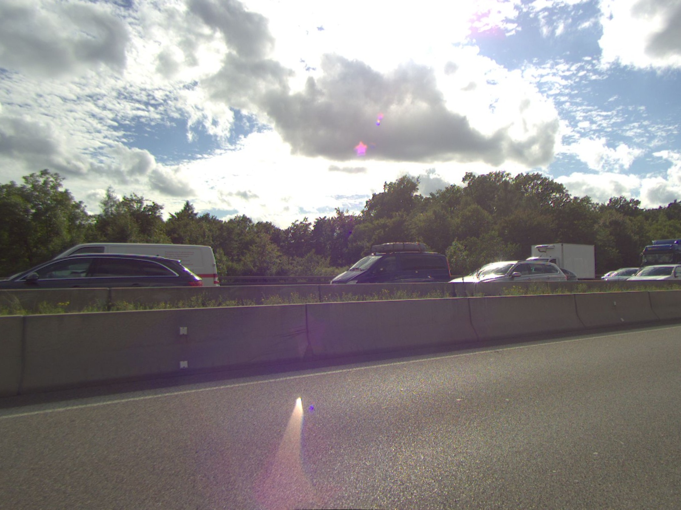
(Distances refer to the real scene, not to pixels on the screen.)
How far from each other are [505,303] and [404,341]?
2901 millimetres

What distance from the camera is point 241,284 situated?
7.25m

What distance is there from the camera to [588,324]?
9.86 meters

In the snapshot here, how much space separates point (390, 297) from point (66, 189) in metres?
32.9

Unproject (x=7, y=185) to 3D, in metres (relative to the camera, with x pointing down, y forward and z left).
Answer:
(-4.89, 31.03, 24.53)

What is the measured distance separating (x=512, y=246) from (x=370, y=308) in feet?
159

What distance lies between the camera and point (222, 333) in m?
5.77

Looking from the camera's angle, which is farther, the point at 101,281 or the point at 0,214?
the point at 0,214

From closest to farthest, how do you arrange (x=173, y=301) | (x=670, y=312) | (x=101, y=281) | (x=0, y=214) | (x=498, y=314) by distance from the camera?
1. (x=173, y=301)
2. (x=101, y=281)
3. (x=498, y=314)
4. (x=670, y=312)
5. (x=0, y=214)

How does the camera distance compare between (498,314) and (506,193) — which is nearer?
(498,314)

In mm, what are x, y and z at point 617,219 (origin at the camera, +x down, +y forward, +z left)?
(-5469, 68269, -45165)

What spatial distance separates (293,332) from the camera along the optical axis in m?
6.24

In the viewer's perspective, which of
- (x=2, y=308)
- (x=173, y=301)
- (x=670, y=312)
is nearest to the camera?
(x=2, y=308)

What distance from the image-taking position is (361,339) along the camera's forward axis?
22.3 ft

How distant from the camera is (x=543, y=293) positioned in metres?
9.42

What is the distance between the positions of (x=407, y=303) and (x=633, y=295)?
7731 mm

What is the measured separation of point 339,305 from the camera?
6786 mm

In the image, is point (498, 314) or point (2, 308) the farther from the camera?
point (498, 314)

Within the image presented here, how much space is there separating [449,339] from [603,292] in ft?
18.4

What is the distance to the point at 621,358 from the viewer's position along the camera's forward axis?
6.52 metres

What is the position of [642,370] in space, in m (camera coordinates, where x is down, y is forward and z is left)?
(1.56, 5.83, -4.21)

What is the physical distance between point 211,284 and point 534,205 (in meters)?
73.3

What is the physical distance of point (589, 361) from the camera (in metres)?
6.21
